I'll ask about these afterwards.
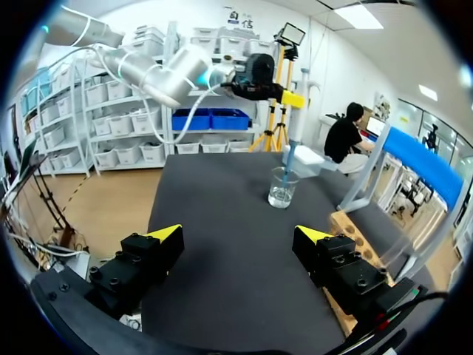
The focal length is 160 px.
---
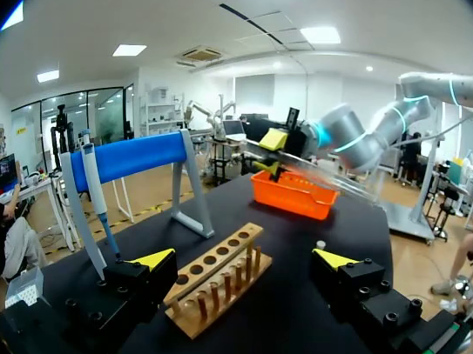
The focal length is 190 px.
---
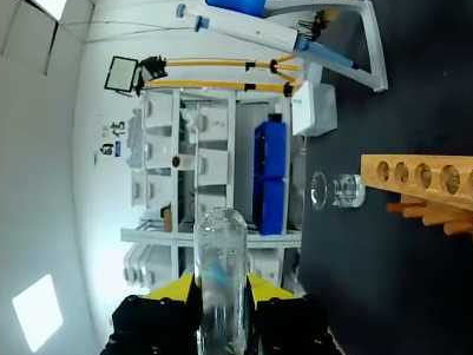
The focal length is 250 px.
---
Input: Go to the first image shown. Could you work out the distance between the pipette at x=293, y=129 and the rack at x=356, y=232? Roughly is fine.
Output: 0.2 m
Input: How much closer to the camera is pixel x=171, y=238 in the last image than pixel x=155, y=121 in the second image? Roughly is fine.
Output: 2.5 m
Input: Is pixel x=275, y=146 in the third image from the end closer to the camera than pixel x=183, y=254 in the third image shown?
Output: Yes
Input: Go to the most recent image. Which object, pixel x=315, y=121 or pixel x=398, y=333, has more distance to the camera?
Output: Pixel x=315, y=121
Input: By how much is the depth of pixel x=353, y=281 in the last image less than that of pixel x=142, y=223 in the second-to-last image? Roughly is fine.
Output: 0.1 m
